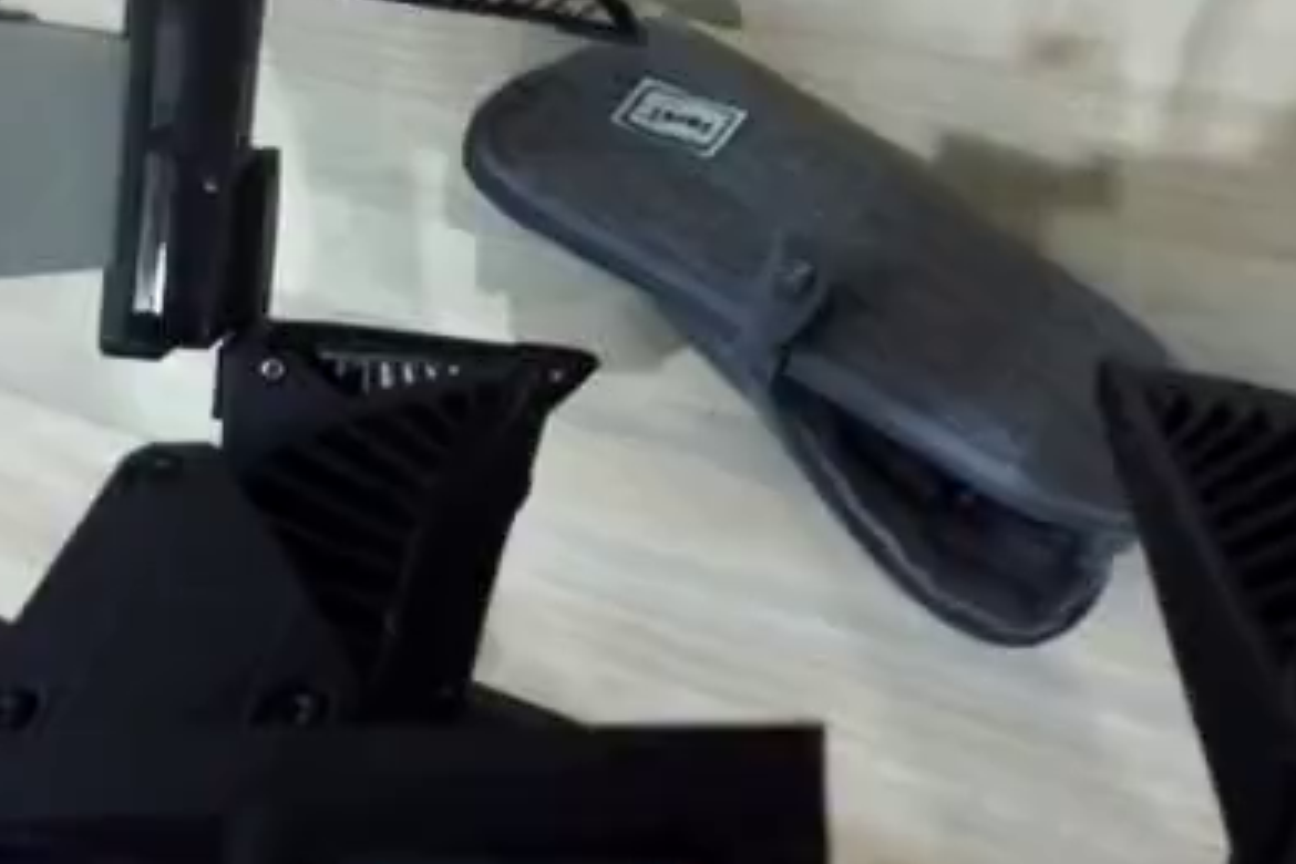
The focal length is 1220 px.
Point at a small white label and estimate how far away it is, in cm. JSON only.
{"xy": [672, 114], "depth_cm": 35.6}
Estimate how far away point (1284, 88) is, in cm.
33.8
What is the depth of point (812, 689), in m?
0.448
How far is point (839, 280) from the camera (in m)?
0.322
